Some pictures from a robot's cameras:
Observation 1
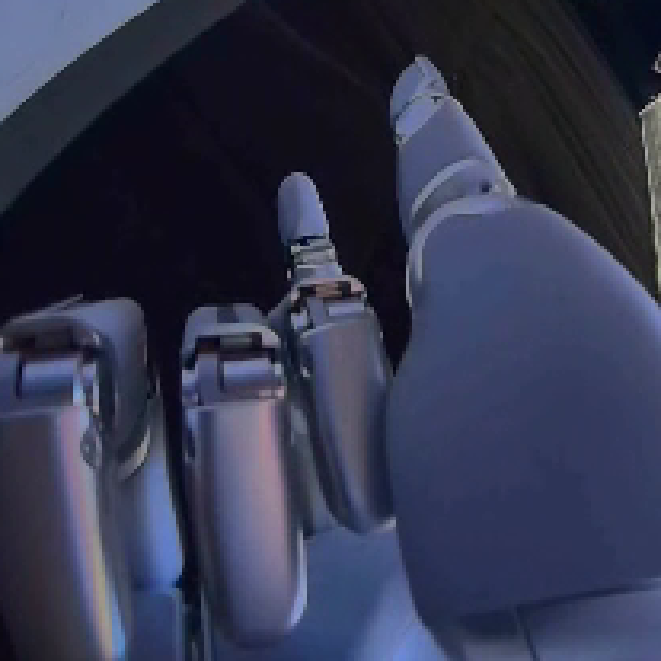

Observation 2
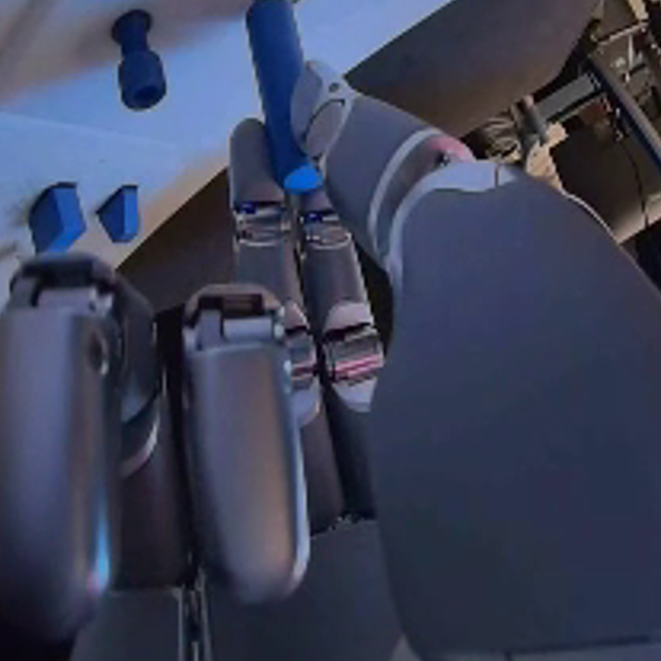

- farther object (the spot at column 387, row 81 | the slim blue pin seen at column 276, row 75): the spot at column 387, row 81
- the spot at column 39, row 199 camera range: 0.16 metres
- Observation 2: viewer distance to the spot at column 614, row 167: 1.19 metres
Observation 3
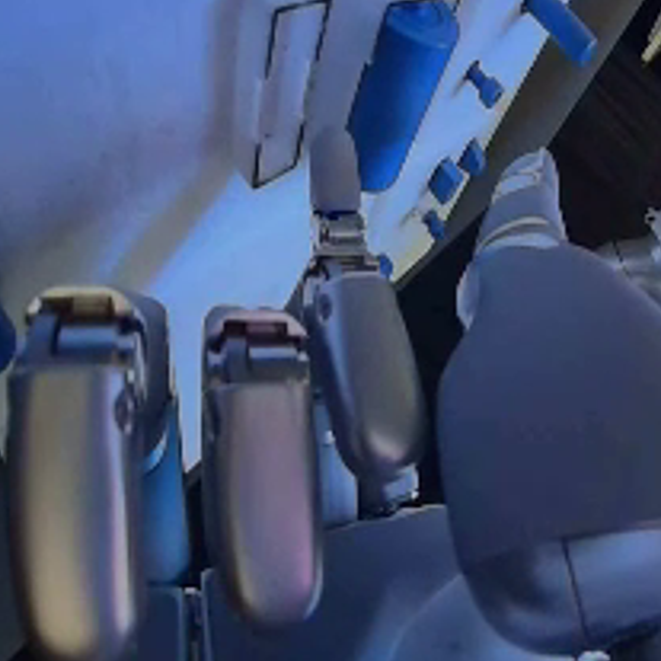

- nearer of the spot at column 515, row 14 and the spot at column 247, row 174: the spot at column 247, row 174
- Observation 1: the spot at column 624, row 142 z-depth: 1.87 metres
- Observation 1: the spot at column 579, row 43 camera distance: 1.81 metres
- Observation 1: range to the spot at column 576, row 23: 1.87 metres
